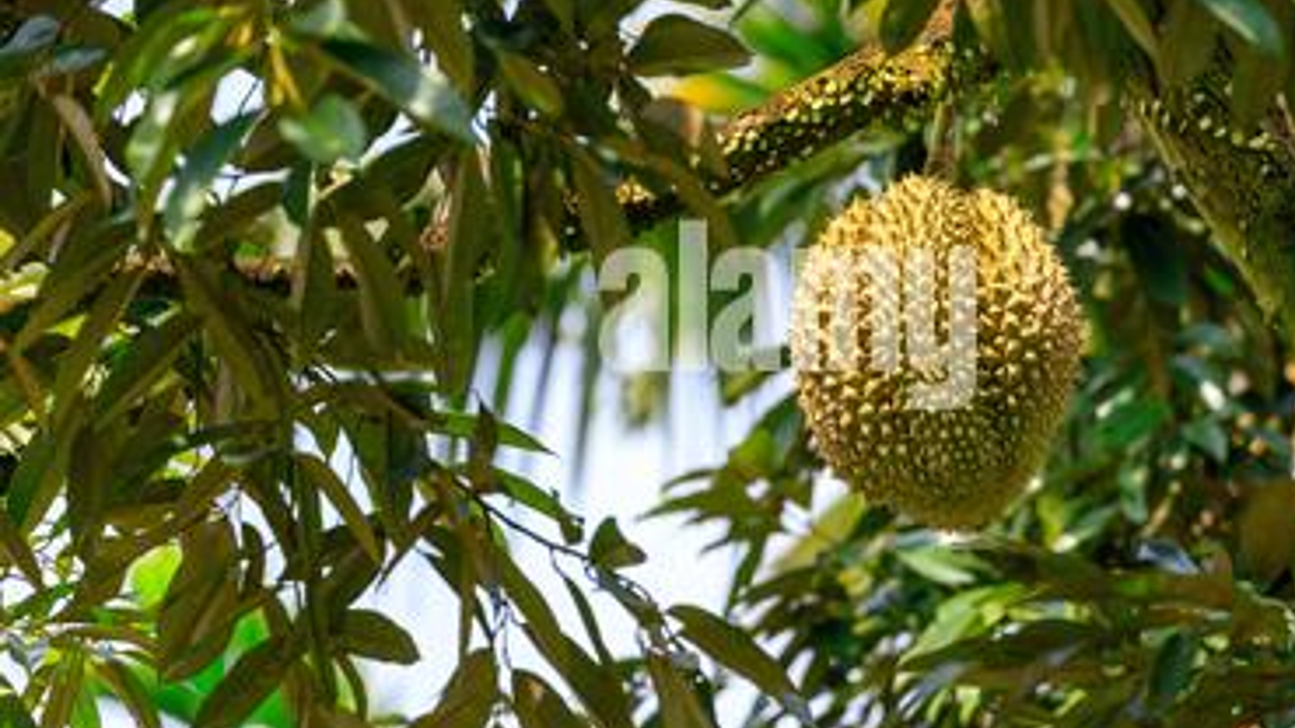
1. Estimate the durian fruit at <943, 351>'s real width, not how big it looks in the image. Report lengths in m. No need to be exact.
0.2 m
